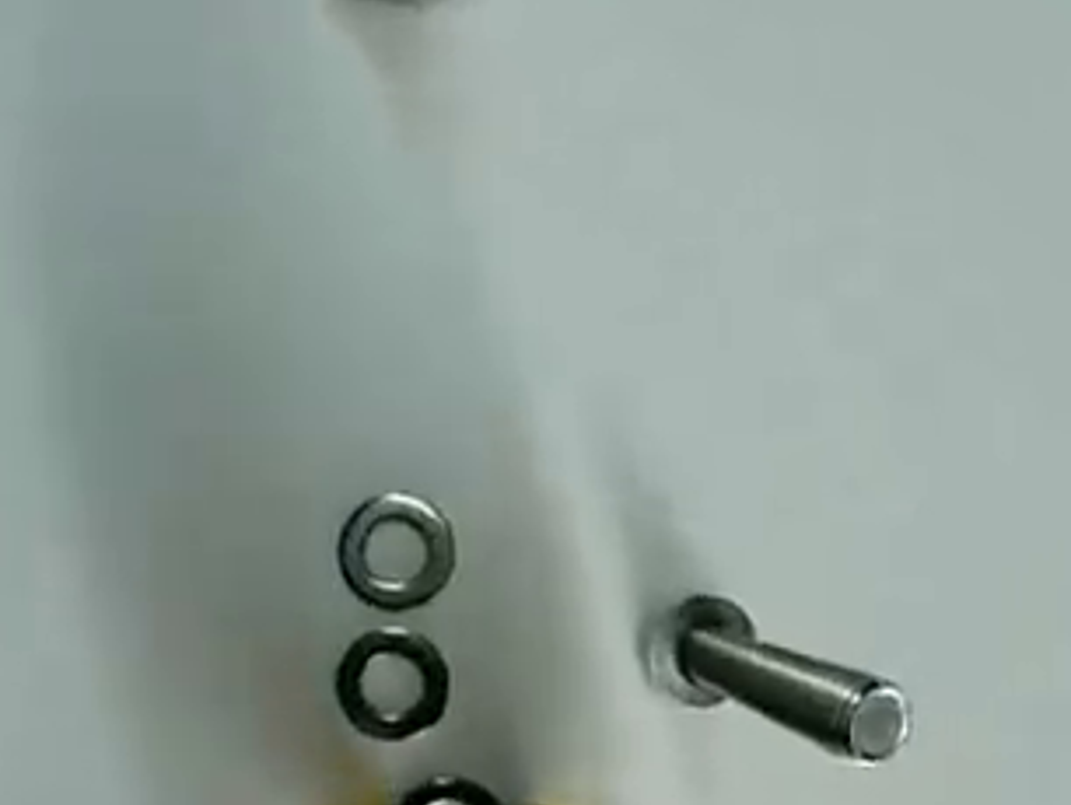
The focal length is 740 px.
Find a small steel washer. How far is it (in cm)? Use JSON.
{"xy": [390, 509], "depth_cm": 12.8}
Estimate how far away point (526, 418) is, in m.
0.129
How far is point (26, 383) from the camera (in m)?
0.131
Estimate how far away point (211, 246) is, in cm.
13.2
